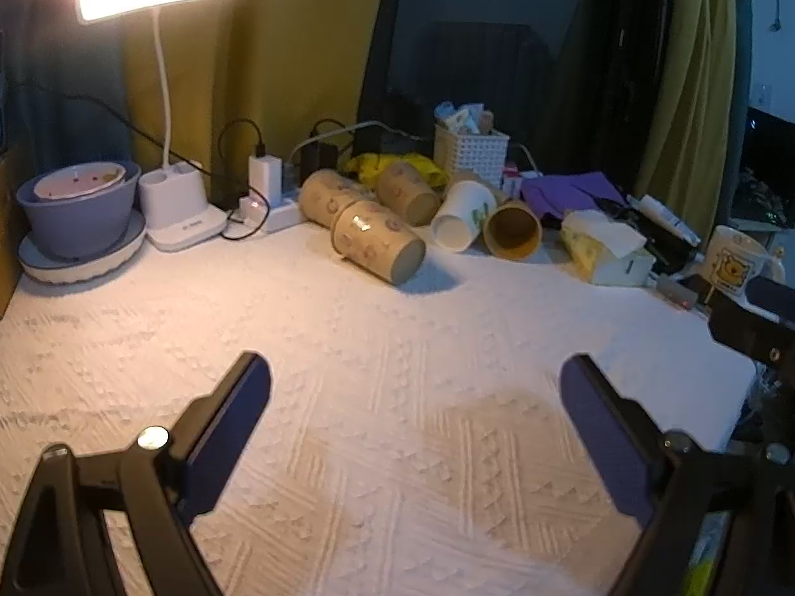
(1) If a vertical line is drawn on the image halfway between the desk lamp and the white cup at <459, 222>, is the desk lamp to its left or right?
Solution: Left
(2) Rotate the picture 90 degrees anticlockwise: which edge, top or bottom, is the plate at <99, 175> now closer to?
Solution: Bottom
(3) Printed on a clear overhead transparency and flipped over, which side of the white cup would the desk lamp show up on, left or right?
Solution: Right
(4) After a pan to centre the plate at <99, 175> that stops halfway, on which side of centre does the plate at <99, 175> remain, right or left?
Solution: Left
